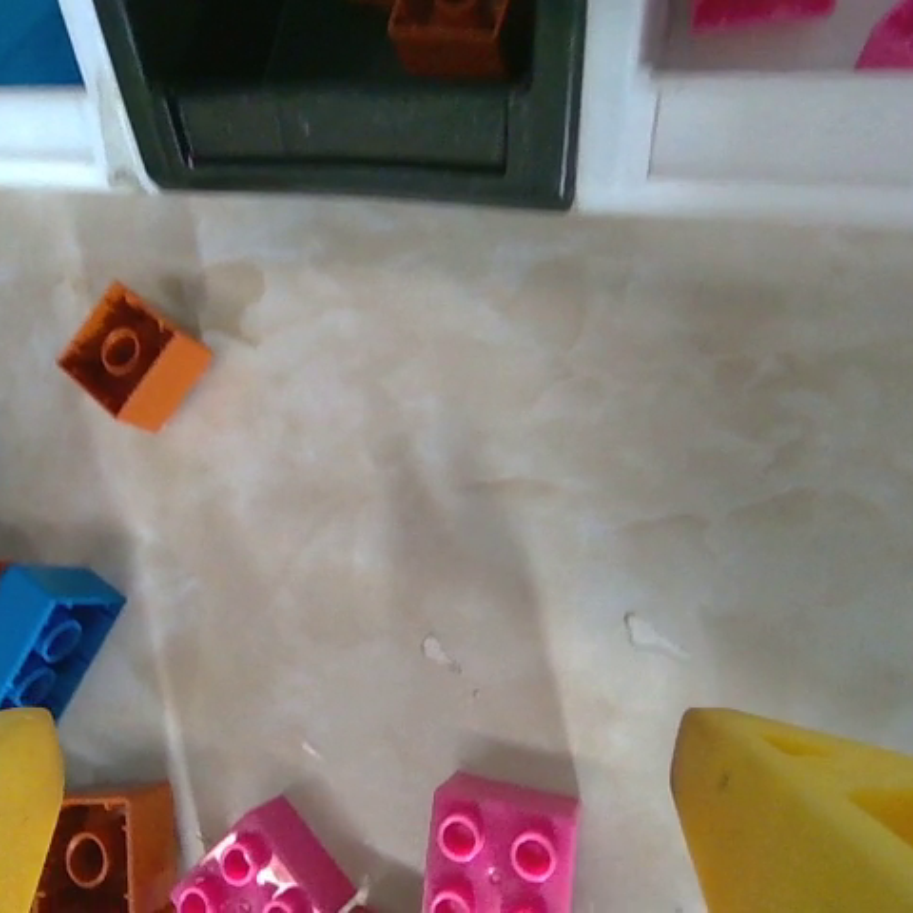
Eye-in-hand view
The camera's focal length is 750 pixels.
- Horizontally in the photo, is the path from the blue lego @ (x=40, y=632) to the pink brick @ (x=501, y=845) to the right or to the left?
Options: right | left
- right
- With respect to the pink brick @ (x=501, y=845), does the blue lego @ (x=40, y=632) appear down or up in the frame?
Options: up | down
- up
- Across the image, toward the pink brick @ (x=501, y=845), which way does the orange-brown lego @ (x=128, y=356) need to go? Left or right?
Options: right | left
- right
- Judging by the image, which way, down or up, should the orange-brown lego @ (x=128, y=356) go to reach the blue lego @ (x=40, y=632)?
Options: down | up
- down
